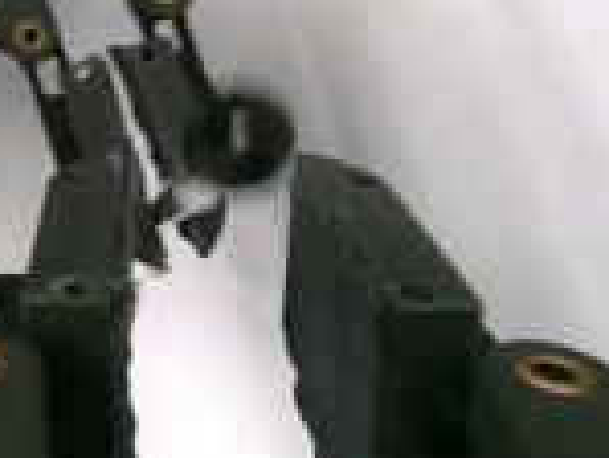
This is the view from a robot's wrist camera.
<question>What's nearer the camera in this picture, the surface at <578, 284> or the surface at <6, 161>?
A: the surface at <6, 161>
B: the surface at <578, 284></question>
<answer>B</answer>
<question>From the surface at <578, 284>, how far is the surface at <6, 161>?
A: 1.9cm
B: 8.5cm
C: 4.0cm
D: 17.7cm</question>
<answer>D</answer>
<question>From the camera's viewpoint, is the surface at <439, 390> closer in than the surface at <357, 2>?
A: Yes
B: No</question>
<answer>A</answer>
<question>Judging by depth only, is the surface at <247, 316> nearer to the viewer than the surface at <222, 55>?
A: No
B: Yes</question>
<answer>B</answer>
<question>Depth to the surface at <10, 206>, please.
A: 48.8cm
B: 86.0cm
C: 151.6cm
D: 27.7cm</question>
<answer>D</answer>
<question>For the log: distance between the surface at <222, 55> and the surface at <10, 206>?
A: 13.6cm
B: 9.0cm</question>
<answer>B</answer>
